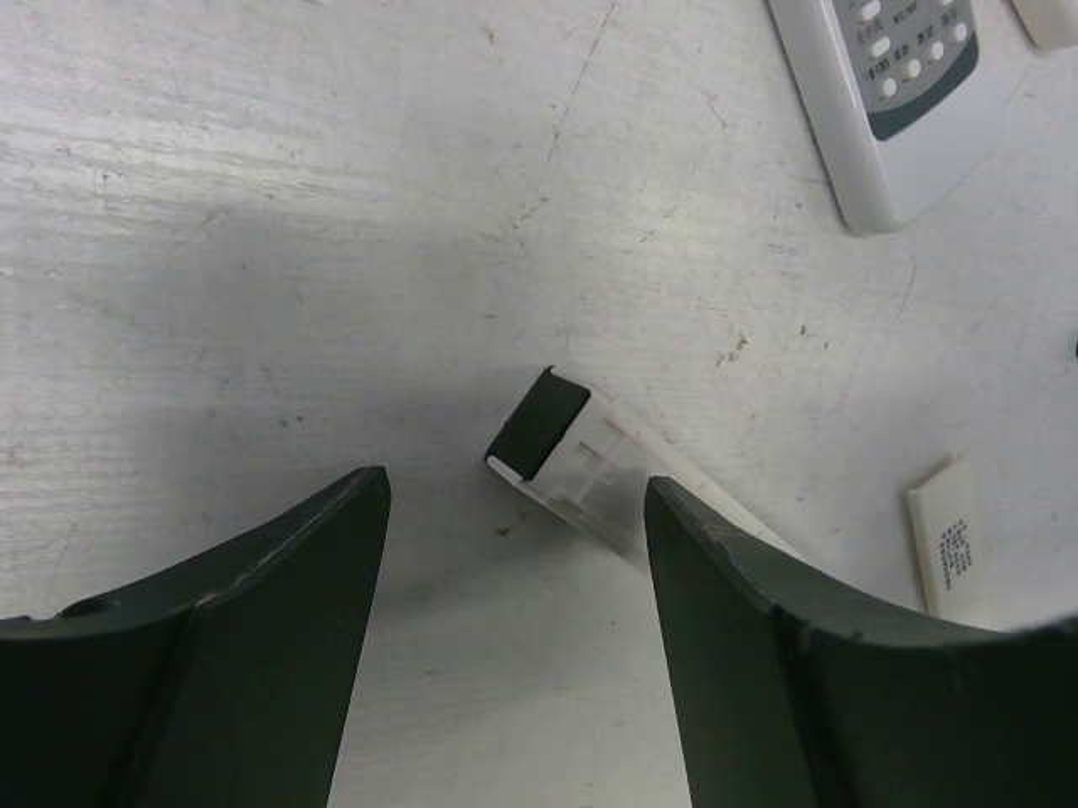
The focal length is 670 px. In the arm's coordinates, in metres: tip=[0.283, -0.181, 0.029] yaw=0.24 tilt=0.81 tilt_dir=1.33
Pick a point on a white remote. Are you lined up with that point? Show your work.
White remote: pixel (893, 79)
Going straight down, the gripper lands at: (513, 487)
Offset right in the image ~ 0.103 m
Offset up in the image ~ 0.097 m
Image right, in the arm's axes = (cos(yaw), sin(yaw)) = (cos(0.24), sin(0.24)) = (0.971, 0.238)
Image up, in the arm's axes = (-sin(yaw), cos(yaw)) = (-0.238, 0.971)
Move = offset right * image right + offset up * image up = 0.103 * (0.971, 0.238) + 0.097 * (-0.238, 0.971) = (0.077, 0.119) m
New position = tip + move = (0.283, -0.181) + (0.077, 0.119) = (0.360, -0.062) m
Length of the move = sqrt(0.077**2 + 0.119**2) = 0.142 m
Lined up (within 0.02 m)? 0.142 >= 0.02, so no
